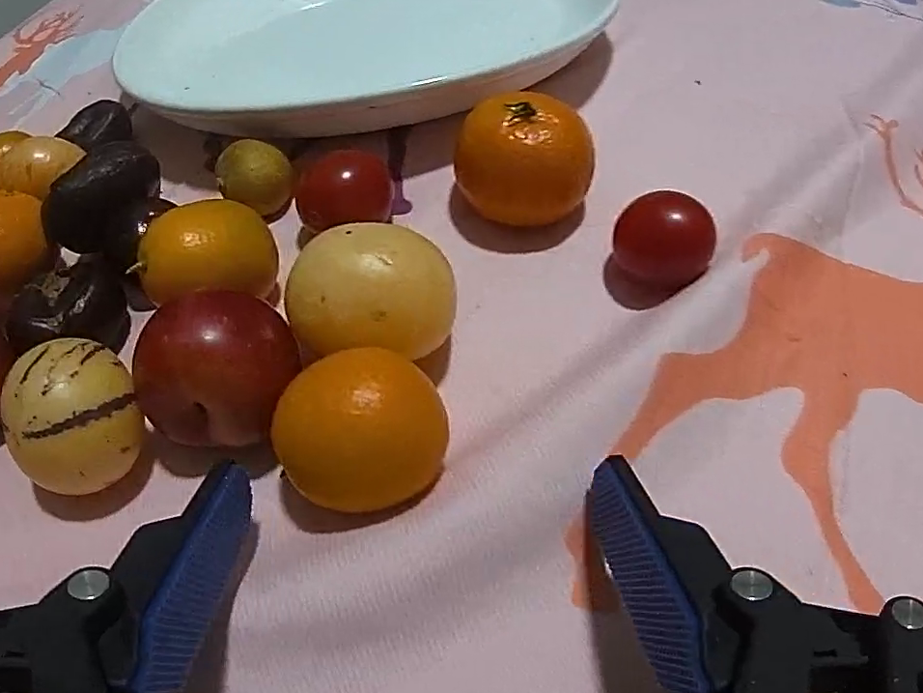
Operator: With a horizontal ruler's zero at the left edge of the photo, which has the smaller reading, the orange seen at (524, 158) or the lone tomato seen at (664, 237)?
Robot: the orange
Operator: Which is horizontally closer to the right edge of the image, the lone tomato seen at (664, 237) or the orange seen at (524, 158)?
Robot: the lone tomato
